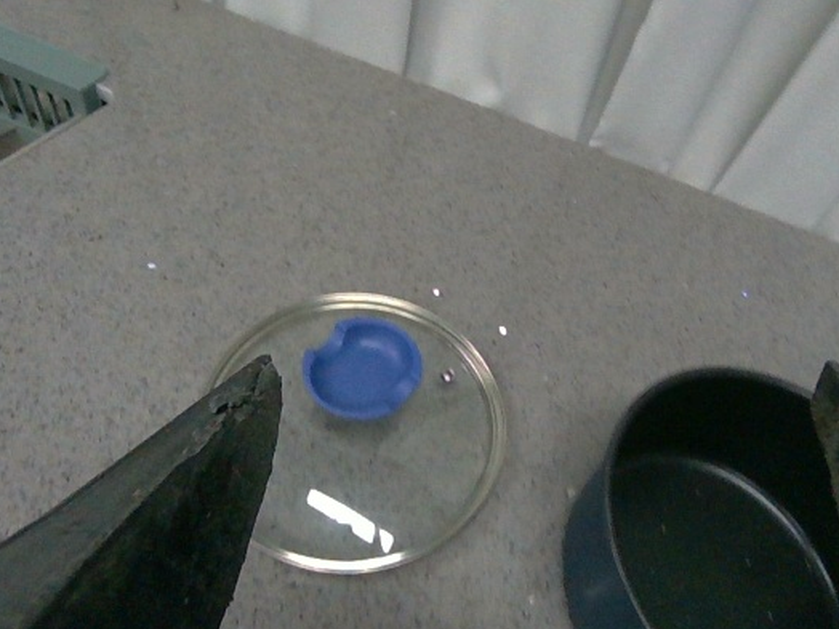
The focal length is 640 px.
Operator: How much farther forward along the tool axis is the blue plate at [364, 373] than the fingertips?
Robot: Approximately 17.7 cm.
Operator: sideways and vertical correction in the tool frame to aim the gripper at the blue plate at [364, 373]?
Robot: Left 7.1 cm; down 14.5 cm.
